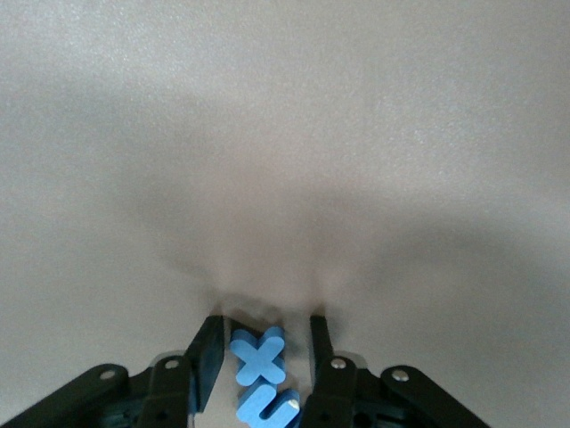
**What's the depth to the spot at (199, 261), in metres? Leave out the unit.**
0.149

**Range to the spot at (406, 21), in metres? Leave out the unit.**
0.127

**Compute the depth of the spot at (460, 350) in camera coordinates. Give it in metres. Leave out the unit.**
0.159

